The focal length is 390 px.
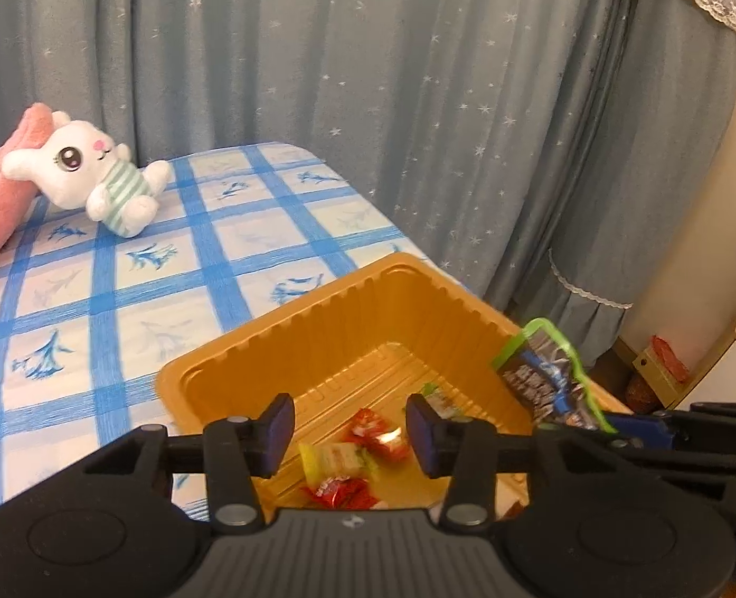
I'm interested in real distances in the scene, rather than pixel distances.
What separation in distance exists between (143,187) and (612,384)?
1.615m

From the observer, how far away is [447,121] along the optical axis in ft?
2.992

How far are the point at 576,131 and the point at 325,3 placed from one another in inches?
34.89

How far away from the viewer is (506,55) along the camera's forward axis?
0.799 meters

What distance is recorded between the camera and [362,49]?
63.8 cm

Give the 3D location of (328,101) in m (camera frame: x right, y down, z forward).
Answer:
(-0.073, -0.385, 0.698)

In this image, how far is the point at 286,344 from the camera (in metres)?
0.251

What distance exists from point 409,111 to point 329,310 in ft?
2.434

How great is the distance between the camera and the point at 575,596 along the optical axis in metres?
0.037

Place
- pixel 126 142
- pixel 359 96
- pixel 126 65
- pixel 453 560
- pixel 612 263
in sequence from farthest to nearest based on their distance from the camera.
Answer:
pixel 612 263 > pixel 359 96 > pixel 126 142 > pixel 126 65 > pixel 453 560

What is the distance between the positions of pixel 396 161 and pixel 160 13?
63.3 cm

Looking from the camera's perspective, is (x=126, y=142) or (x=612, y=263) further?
(x=612, y=263)

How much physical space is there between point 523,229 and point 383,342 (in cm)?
110.9

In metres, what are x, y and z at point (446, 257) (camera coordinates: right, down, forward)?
(0.241, -0.127, 1.187)

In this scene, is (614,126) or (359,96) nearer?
(359,96)

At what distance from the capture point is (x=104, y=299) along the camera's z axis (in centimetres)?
31.1

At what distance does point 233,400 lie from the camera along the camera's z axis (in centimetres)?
23.3

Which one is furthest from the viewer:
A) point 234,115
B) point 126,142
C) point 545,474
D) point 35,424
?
point 234,115

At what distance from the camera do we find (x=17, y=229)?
373 millimetres

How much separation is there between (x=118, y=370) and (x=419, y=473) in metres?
0.238

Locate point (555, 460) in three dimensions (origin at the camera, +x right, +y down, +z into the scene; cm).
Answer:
(4.2, 3.6, 7.6)

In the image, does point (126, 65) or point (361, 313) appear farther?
point (126, 65)

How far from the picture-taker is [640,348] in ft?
4.254
